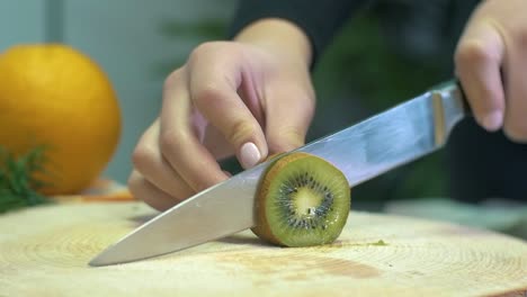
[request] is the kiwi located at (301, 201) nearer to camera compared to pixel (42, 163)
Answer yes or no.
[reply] Yes.
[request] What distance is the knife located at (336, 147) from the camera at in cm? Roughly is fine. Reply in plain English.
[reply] 56 cm, roughly.
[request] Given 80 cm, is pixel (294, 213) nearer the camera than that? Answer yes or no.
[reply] Yes.
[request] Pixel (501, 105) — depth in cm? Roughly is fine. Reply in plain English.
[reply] 63 cm from the camera.
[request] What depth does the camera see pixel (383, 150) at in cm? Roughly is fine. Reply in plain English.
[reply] It's roughly 59 cm from the lens.
